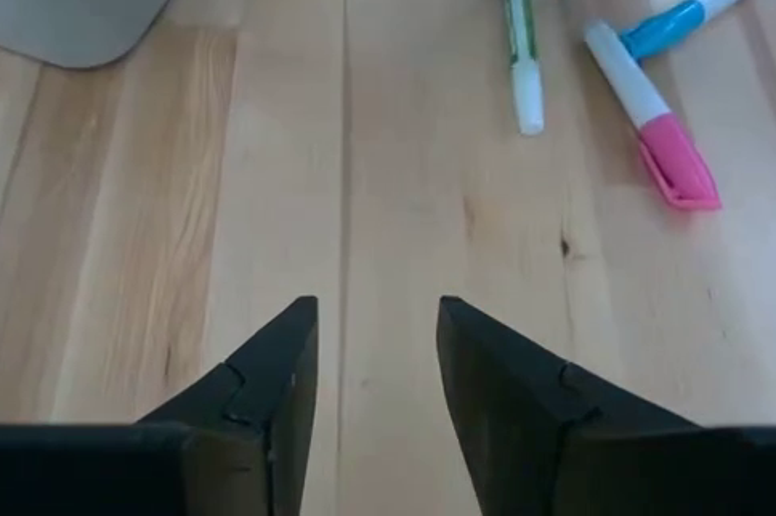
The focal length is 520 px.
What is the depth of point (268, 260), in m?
0.175
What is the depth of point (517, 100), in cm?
19.9
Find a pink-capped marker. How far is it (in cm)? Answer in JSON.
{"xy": [674, 162], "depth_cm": 18.1}
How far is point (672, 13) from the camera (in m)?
0.206
